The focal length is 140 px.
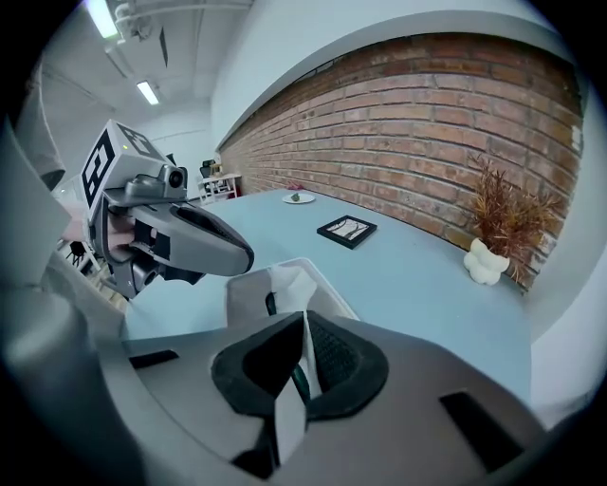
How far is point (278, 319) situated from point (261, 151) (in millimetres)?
1542

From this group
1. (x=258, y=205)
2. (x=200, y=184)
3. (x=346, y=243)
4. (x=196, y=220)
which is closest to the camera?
(x=196, y=220)

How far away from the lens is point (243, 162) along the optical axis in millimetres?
1794

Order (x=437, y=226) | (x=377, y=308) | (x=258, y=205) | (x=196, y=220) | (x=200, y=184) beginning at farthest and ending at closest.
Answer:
1. (x=200, y=184)
2. (x=258, y=205)
3. (x=437, y=226)
4. (x=377, y=308)
5. (x=196, y=220)

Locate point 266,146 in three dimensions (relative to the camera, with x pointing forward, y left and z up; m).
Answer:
(1.126, 0.363, 0.863)

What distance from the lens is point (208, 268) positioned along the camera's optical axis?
0.098 metres

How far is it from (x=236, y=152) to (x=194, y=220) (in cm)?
250.1

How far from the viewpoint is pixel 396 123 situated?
357 millimetres

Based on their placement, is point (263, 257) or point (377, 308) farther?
point (263, 257)

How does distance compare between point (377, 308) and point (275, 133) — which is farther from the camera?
point (275, 133)

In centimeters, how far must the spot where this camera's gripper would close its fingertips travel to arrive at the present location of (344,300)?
13.5

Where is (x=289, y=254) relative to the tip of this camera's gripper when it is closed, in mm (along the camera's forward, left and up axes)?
(210, 30, 25)

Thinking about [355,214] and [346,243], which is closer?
[346,243]

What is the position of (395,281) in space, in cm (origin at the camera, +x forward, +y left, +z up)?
(24.2, -16.8, -7.4)

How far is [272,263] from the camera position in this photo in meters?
0.293

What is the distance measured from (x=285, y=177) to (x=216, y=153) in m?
3.839

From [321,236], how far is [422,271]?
25.7 cm

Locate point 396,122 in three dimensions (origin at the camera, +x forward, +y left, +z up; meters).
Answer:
(0.355, -0.309, 0.408)

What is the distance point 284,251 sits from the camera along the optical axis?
0.328m

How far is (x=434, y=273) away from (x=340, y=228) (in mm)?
263

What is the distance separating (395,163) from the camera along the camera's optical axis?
42.3 cm

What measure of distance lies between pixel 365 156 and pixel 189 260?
63.8 cm

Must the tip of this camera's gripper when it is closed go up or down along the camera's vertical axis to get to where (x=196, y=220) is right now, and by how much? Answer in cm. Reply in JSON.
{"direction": "up", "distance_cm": 7.6}

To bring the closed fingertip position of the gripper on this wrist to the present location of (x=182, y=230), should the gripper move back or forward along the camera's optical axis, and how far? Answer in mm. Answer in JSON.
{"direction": "back", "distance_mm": 21}

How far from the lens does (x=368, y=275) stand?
258 millimetres

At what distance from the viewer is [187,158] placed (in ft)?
9.692

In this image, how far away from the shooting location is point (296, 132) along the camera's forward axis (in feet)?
2.520
